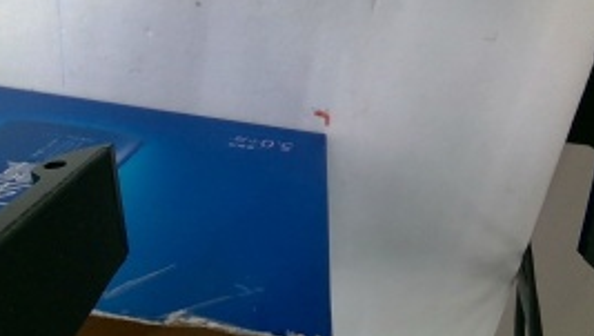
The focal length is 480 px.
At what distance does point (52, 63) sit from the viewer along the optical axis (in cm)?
27.4

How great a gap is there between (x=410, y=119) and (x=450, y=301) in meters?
0.137

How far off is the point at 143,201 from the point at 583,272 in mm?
1126

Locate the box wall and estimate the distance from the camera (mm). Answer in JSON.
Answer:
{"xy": [172, 208], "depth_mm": 188}

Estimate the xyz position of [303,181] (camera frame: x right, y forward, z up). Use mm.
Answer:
(3, 224, -6)

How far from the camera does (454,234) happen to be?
310mm

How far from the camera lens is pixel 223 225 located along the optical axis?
7.18 inches

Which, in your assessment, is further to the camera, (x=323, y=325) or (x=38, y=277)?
(x=323, y=325)

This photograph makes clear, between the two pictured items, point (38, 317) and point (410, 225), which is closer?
point (38, 317)

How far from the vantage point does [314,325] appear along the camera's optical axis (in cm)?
14.2

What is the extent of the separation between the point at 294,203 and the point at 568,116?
0.179m

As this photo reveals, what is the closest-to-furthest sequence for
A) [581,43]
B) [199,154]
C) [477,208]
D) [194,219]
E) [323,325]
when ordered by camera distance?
[323,325]
[194,219]
[199,154]
[581,43]
[477,208]

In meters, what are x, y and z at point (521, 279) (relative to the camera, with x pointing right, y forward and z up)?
(0.147, 0.314, -0.073)

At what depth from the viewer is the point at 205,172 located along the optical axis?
0.218 m

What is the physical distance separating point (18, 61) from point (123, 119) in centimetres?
7.4

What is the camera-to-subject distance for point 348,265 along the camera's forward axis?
32.3cm

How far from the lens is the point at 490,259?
316 mm

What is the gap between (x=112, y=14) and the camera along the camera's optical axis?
261 millimetres
